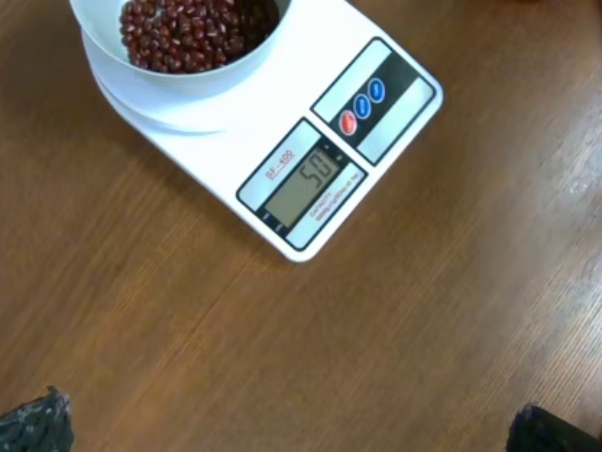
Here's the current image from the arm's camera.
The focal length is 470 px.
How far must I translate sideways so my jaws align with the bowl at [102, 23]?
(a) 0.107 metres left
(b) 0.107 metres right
a
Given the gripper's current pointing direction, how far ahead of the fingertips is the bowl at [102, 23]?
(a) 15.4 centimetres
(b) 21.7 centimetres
b
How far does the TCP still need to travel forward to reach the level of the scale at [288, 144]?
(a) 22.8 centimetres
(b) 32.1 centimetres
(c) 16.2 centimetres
a
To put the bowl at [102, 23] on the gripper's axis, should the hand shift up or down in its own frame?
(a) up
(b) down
a
